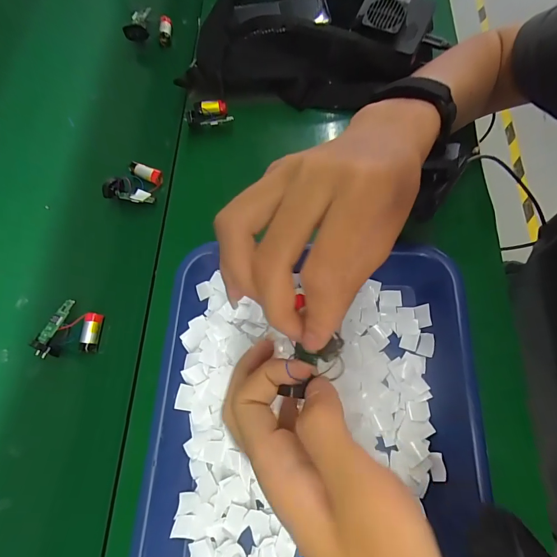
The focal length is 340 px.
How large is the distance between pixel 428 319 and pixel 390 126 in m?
0.179

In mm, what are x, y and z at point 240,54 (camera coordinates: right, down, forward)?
(-43, -254, 380)

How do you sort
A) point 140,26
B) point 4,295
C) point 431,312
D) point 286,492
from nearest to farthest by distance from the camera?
point 286,492 < point 431,312 < point 4,295 < point 140,26

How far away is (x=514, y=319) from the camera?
0.322 meters

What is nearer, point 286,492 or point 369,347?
point 286,492

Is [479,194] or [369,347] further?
[479,194]

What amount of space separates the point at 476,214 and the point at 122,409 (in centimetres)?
42.6

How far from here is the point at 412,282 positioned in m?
0.317

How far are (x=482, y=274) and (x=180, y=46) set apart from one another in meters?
0.482

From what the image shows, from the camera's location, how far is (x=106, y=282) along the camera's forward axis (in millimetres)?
362

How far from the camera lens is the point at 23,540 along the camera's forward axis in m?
0.282

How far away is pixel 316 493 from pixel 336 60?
0.410m

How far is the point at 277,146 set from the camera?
45.4 centimetres

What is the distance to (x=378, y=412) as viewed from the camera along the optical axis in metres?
0.280

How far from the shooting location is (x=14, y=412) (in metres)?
0.315

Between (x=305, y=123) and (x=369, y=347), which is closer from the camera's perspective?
(x=369, y=347)

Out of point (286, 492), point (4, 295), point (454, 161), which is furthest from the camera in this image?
point (4, 295)

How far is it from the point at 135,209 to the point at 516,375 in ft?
1.374

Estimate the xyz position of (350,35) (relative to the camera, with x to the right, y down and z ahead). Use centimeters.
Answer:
(7.7, -26.0, 35.9)

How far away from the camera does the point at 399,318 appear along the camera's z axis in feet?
1.009

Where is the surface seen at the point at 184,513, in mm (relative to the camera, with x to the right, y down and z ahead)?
(-74, 185, 264)

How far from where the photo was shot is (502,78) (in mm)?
294

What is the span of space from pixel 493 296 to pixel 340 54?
30.5 cm
